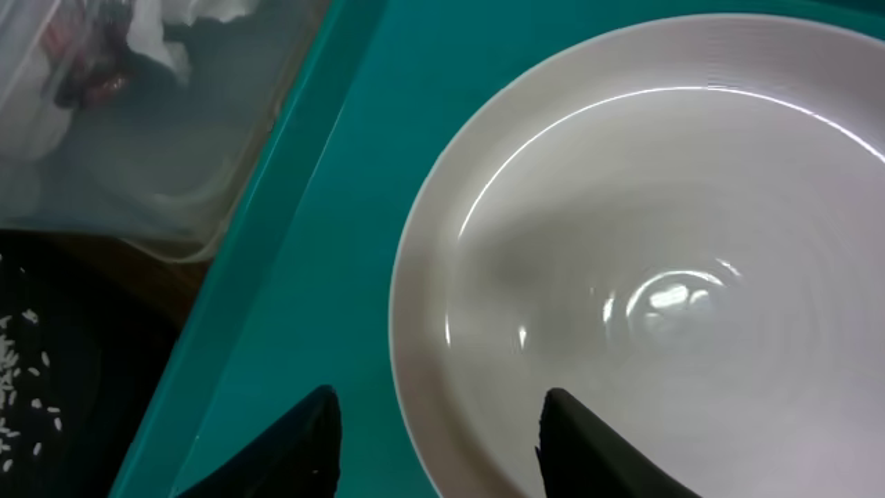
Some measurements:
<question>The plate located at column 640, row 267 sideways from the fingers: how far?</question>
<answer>right 6.7 centimetres</answer>
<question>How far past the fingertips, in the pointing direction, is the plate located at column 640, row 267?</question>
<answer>6.1 centimetres</answer>
